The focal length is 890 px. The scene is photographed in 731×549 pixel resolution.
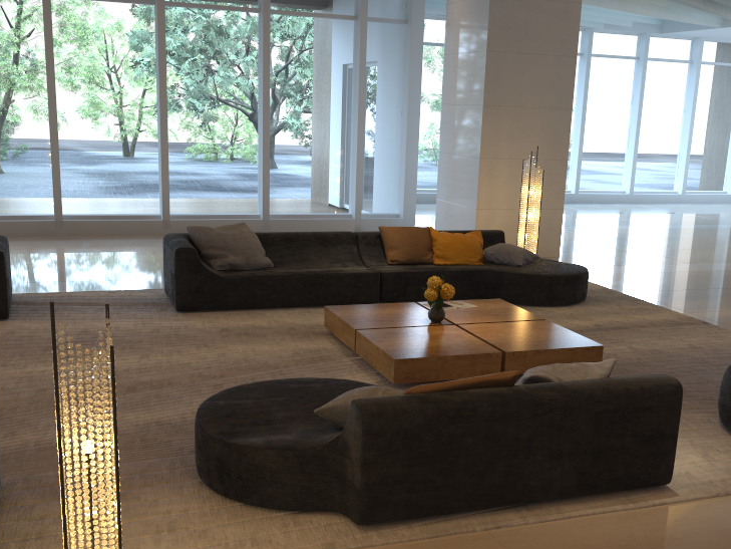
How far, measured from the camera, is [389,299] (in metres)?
8.38

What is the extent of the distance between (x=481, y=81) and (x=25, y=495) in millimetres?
8117

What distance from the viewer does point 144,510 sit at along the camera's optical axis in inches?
156

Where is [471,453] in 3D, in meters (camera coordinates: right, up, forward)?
(0.47, -0.80, 3.91)

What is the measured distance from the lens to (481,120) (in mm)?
10895

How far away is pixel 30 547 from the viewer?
11.8 feet

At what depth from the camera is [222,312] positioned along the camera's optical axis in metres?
7.82

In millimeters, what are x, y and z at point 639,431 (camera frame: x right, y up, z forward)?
(1316, -751, 4196)

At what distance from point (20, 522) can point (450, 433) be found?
1907mm

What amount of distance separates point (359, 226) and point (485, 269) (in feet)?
15.7

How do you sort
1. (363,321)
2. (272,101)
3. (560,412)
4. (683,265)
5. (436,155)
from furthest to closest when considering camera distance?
(436,155)
(272,101)
(683,265)
(363,321)
(560,412)

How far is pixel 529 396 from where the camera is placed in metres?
3.99

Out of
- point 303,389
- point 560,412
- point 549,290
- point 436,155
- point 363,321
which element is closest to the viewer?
point 560,412

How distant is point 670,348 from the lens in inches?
279

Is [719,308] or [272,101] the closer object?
[719,308]

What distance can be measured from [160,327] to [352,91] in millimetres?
6727

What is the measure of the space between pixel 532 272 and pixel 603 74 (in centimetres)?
1149

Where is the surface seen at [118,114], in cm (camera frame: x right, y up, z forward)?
(-326, 210, 1207)

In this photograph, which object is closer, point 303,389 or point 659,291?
point 303,389

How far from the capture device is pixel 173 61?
40.0 feet

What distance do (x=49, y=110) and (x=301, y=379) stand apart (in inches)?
316

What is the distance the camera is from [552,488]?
409 centimetres
